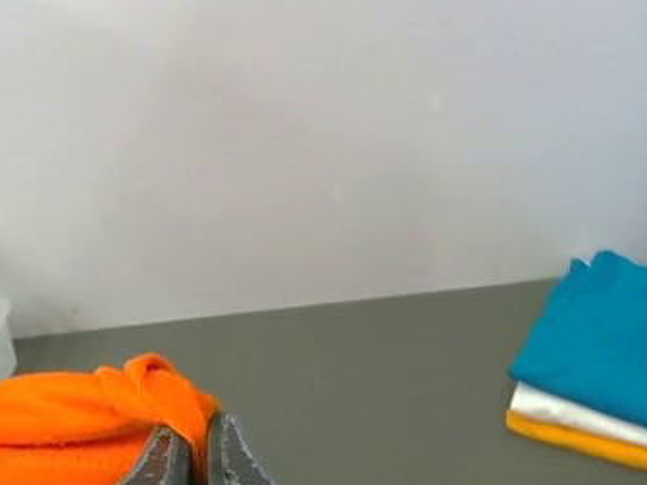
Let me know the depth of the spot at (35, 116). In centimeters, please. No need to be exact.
90 cm
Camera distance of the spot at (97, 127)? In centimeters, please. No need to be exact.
90 cm
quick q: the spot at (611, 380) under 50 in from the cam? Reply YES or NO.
YES
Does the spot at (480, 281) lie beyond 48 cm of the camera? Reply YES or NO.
YES
